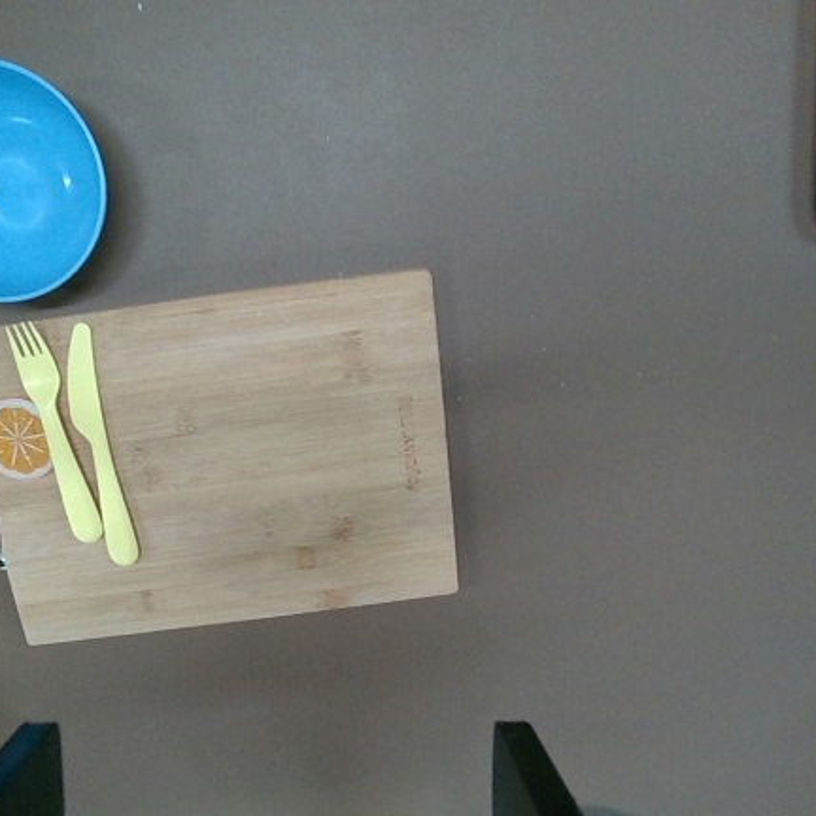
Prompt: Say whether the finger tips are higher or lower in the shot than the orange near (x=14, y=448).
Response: lower

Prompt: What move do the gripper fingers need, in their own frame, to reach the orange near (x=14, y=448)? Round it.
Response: left 21 cm / up 4 cm / forward 34 cm

